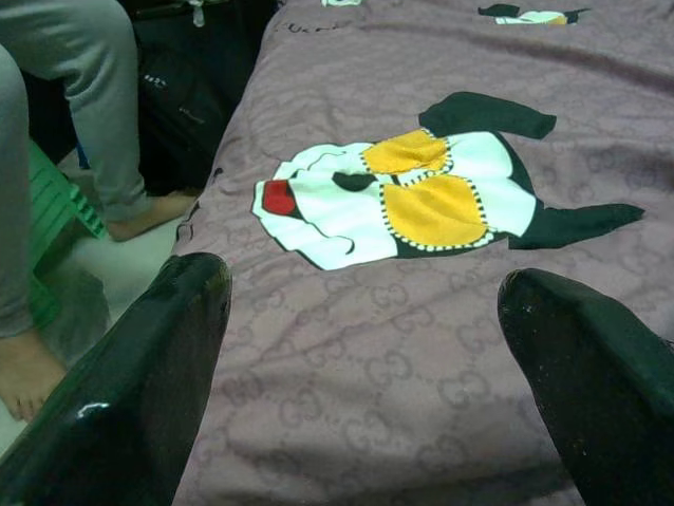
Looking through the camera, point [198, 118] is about 0.97 meters away.
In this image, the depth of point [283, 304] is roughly 0.21 meters.
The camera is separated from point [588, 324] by 0.07 meters.
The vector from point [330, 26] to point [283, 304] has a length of 0.55 meters.
